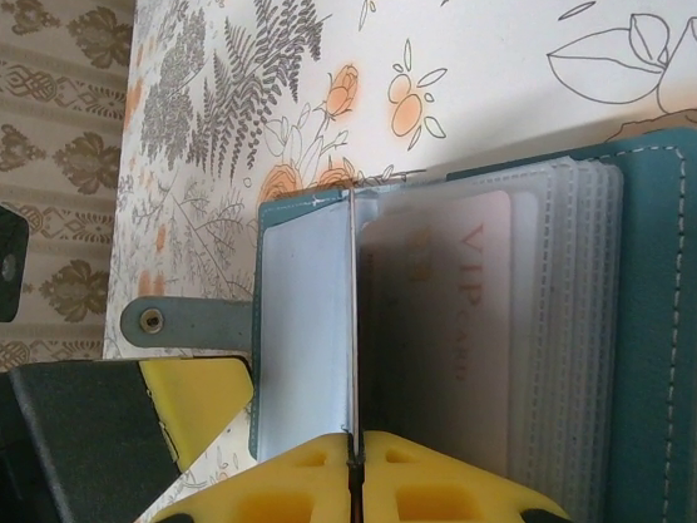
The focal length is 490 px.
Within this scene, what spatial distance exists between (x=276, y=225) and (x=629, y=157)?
0.127 metres

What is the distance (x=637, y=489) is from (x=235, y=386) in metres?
0.122

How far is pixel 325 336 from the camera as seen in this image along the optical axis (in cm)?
14.9

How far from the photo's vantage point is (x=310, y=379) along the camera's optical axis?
155 mm

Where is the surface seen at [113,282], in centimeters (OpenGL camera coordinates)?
(-22.8, -2.1, -47.2)

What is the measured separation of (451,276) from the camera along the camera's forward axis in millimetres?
109

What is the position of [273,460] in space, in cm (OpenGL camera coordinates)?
(-1.2, -3.2, -7.7)

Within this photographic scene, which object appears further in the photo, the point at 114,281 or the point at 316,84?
the point at 114,281

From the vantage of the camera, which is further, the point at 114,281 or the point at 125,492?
the point at 114,281

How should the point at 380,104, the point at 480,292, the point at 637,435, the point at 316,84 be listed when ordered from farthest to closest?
the point at 316,84
the point at 380,104
the point at 480,292
the point at 637,435

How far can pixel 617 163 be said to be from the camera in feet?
0.295

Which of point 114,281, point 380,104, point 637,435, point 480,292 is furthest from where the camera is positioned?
point 114,281

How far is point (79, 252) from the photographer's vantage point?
535 mm

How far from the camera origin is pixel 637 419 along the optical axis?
82mm

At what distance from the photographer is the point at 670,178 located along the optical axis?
0.265 feet

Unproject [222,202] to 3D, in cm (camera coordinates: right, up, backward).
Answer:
(-6.6, 3.1, -25.6)

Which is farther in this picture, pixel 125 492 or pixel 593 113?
pixel 125 492

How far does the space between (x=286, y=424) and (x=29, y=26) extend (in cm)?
54.9

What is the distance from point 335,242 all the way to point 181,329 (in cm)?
8.6

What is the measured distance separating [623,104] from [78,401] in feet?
0.503

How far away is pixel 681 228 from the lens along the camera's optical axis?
7.9cm

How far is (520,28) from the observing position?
0.114m
